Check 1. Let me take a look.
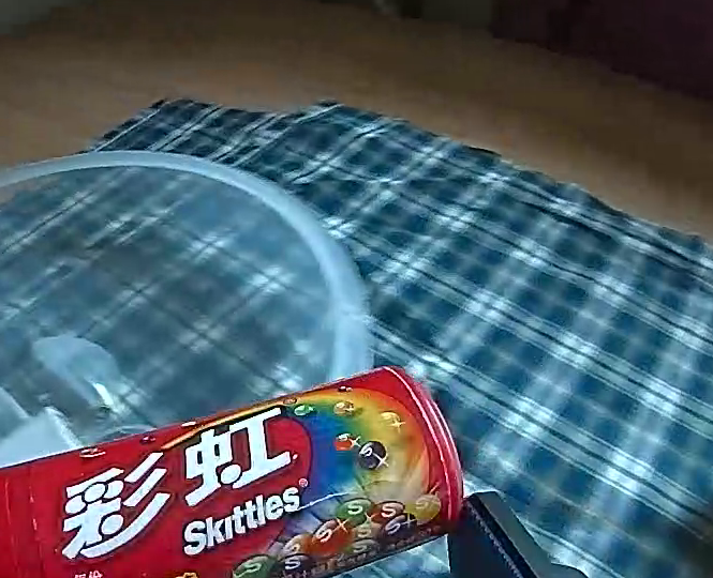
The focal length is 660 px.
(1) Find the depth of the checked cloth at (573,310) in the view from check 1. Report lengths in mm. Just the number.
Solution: 247
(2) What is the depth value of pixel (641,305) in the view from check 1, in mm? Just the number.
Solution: 249
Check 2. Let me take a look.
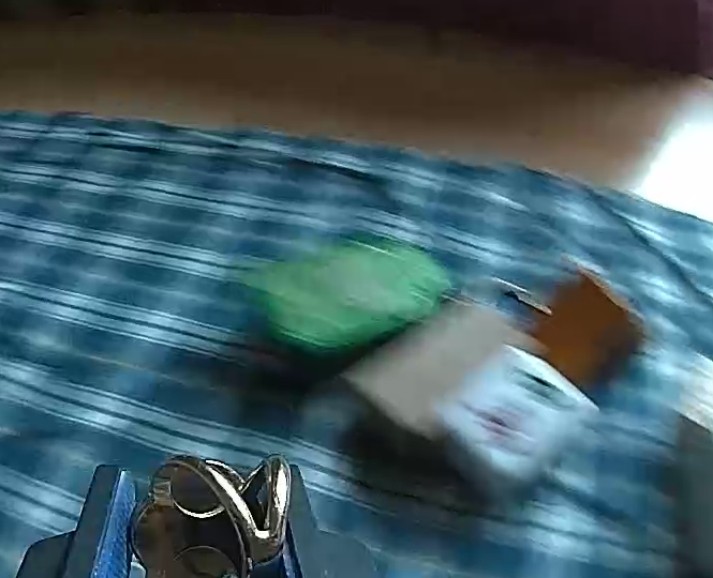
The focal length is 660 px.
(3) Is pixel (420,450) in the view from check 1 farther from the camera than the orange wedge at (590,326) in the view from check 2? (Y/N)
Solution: N
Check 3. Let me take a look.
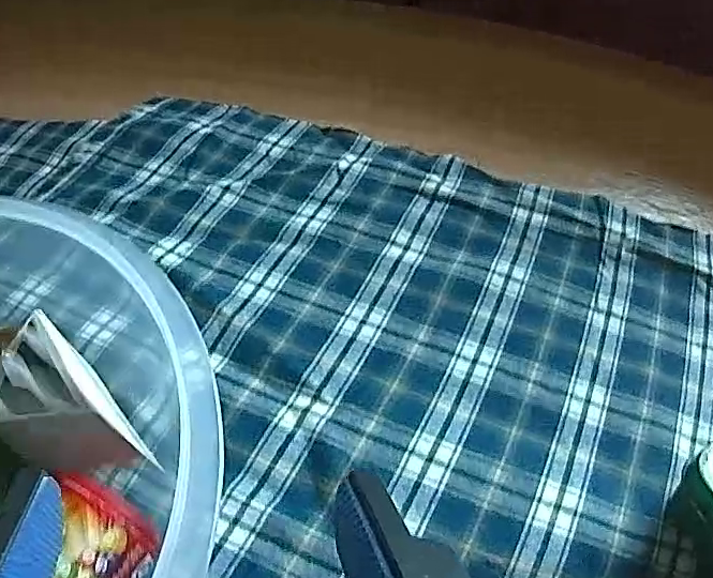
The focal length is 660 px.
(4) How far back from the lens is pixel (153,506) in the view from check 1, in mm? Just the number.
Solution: 95
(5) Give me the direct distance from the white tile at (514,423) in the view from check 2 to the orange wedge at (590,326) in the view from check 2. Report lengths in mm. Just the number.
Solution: 51
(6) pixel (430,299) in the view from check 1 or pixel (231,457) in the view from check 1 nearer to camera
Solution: pixel (231,457) in the view from check 1
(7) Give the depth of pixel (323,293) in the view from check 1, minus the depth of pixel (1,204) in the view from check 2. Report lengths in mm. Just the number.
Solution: -74
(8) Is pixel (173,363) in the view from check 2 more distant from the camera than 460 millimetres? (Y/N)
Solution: N
